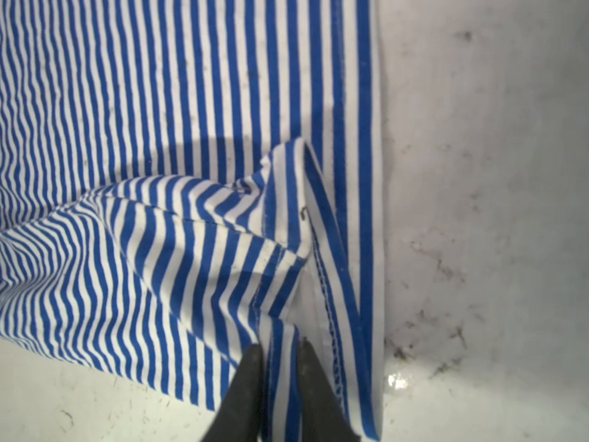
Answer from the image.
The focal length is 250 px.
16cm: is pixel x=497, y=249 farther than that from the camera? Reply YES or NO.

NO

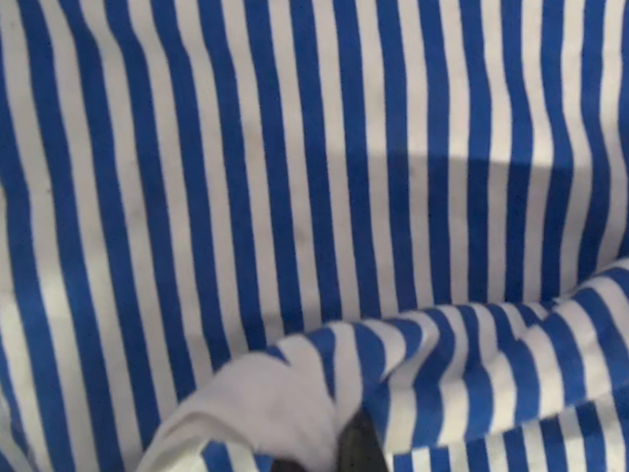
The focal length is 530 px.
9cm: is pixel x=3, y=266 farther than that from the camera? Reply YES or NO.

YES

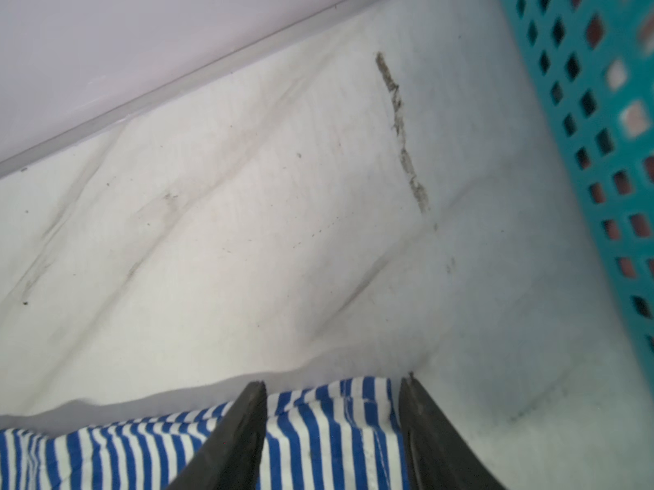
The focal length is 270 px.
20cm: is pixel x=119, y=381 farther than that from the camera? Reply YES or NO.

NO

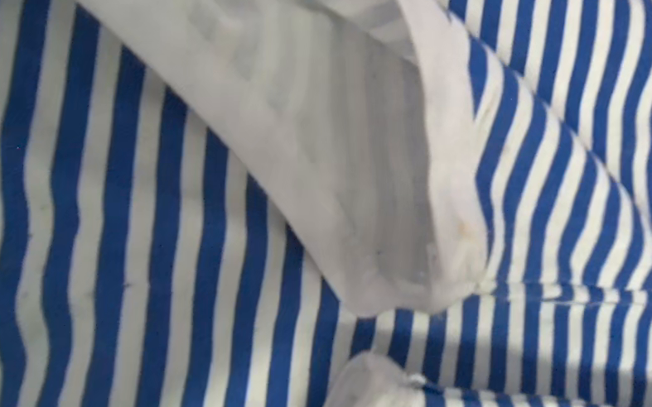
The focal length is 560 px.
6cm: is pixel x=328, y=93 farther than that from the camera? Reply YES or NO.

YES

